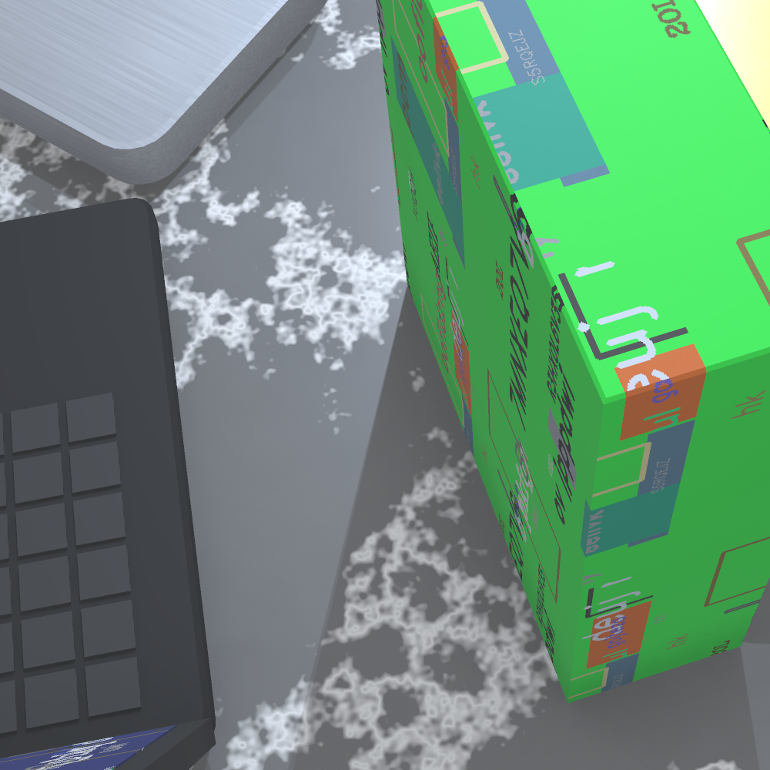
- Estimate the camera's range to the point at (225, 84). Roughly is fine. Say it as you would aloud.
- Twenty-two inches
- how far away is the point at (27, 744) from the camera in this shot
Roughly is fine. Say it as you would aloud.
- Seventeen inches
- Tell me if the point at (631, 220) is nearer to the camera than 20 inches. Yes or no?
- Yes
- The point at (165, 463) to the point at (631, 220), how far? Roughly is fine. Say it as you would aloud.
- Nine inches
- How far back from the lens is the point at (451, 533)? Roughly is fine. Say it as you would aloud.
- Nineteen inches
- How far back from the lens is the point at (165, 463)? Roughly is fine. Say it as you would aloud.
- Nineteen inches
